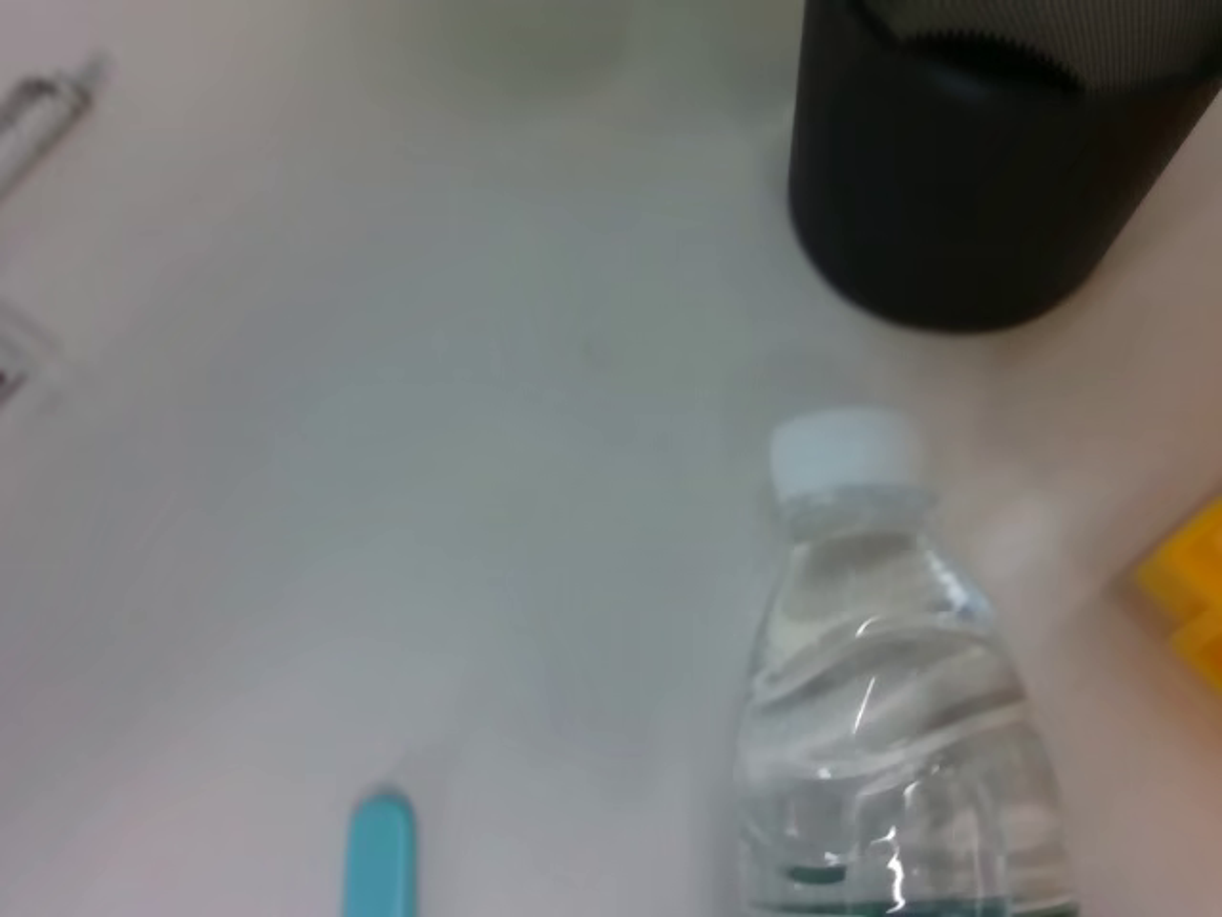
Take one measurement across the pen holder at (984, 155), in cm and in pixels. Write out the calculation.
True size ≈ 7.6 cm
Edge pixels: (791, 166), (1165, 166)
Size in the image = 1165 − 791 = 374 px
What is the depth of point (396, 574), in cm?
27.3
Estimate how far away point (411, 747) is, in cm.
26.1
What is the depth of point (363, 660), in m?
0.267
